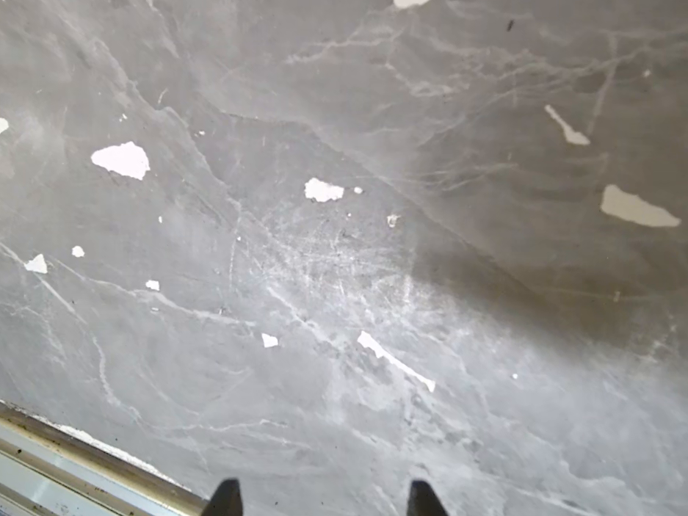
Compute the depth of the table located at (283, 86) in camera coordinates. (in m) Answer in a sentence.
The table located at (283, 86) lies at roughly 0.143 m from the camera.

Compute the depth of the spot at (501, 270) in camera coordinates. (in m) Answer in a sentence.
Relative to the camera, the spot at (501, 270) sits at a depth of 0.138 m.

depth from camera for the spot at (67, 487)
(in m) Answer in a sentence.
The image puts the spot at (67, 487) at a depth of 0.240 m.

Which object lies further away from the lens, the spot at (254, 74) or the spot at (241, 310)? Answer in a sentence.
Looking at the spot at (254, 74) and the spot at (241, 310), the one further back is the spot at (241, 310).

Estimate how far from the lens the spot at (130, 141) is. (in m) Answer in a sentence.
The distance from the camera to the spot at (130, 141) is 0.167 m.

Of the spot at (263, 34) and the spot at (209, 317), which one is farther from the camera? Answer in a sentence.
Comparing how far the spot at (209, 317) and the spot at (263, 34) are from the camera, the farther is the spot at (209, 317).

